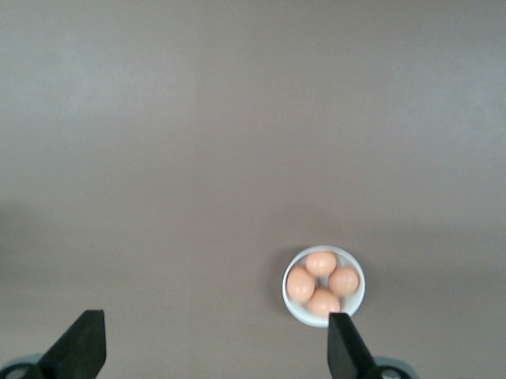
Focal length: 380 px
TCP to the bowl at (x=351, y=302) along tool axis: 37.1 cm.
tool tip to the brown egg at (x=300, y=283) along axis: 37.0 cm.
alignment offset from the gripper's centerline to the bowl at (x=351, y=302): Right by 16.9 cm and down by 16.0 cm.
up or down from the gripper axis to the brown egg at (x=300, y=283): Down.
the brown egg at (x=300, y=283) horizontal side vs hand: Right.
